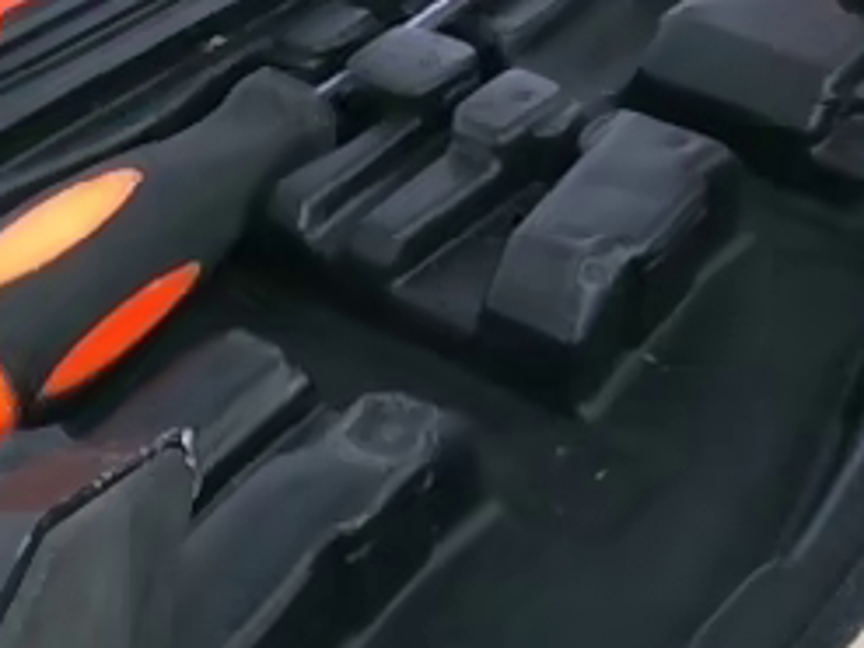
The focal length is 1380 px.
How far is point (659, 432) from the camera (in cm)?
19.7
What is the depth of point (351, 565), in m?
0.158
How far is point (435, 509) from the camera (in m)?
0.172
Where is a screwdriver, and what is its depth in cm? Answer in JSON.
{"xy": [26, 316], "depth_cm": 17.8}
